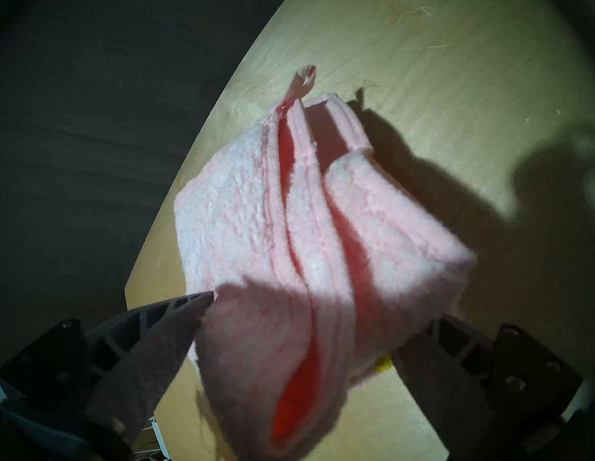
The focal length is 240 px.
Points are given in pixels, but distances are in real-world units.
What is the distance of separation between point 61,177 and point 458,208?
123.3cm

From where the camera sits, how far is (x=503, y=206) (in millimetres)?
123

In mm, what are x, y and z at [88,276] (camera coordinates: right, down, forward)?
(-1391, 312, 1365)

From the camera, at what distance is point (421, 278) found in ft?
0.240

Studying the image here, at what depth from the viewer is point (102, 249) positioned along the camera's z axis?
48.65 inches

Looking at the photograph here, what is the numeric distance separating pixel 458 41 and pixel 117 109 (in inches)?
38.66

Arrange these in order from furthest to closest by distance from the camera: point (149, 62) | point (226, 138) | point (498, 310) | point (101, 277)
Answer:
point (101, 277), point (149, 62), point (226, 138), point (498, 310)

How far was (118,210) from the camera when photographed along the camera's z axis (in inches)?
42.22

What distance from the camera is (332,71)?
0.650ft

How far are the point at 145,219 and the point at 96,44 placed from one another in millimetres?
902

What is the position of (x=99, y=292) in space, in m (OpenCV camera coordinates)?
(-1.505, 0.476, 1.580)

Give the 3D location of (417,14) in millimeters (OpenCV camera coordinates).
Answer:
(94, -166, 149)

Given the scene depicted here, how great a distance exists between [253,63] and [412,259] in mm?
306

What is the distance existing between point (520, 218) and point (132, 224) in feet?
4.891

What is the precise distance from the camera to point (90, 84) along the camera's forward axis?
58.9 centimetres

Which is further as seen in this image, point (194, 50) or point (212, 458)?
point (194, 50)

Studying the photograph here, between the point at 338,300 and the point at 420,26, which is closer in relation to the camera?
the point at 338,300

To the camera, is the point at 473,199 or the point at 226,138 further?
the point at 226,138

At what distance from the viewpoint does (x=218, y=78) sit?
2.637 ft

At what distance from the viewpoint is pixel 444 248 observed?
0.073 meters

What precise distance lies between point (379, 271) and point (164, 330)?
7.4 centimetres

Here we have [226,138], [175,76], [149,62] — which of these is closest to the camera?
[226,138]

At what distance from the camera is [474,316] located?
131 mm
